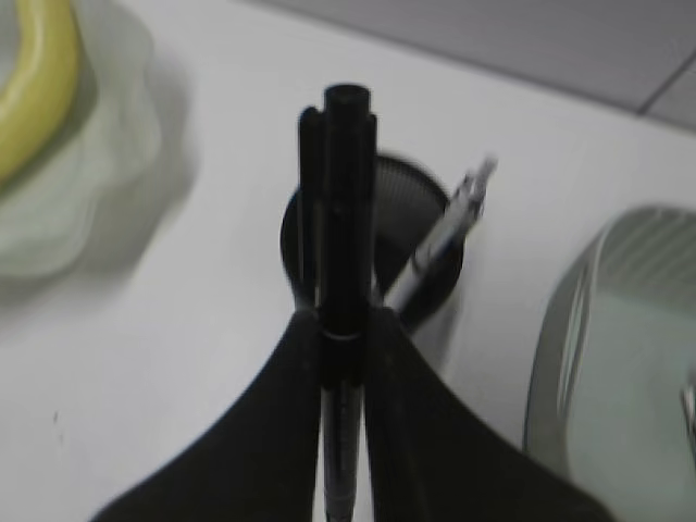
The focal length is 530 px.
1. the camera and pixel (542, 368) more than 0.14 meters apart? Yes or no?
Yes
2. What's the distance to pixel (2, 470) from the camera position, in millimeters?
Roughly 278 millimeters
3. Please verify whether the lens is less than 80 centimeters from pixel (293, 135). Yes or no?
Yes
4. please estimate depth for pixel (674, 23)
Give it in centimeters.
Roughly 30 centimeters
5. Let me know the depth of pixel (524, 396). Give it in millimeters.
Roughly 308 millimeters
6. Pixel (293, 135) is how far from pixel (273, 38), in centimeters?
Roughly 8 centimeters
